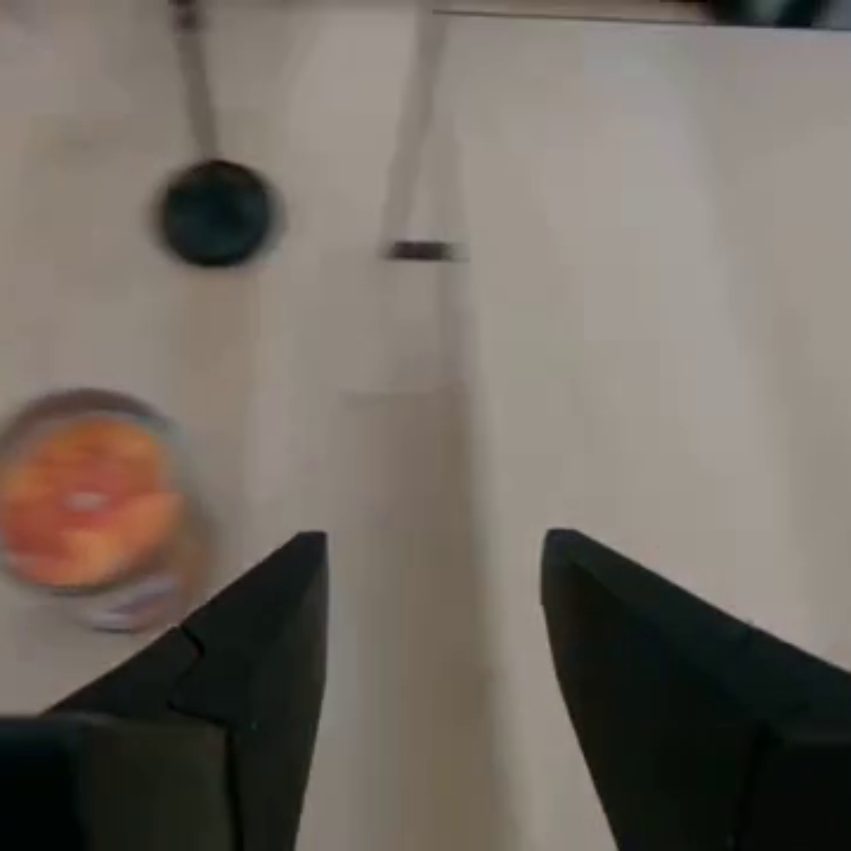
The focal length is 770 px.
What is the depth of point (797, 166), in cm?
26.6
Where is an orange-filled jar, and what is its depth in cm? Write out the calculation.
Position in the image: (86, 507)
Opposite edges: (48, 591), (158, 415)
Apparent span = sqrt((158 - 48)^2 + (591 - 415)^2) = 208 px
Real span: about 7.2 cm
Distance from the camera = focal length * real span / apparent span = 770 * 7.2 / 208 = 26.7 cm
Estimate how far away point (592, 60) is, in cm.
28.0
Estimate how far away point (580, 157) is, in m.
0.262
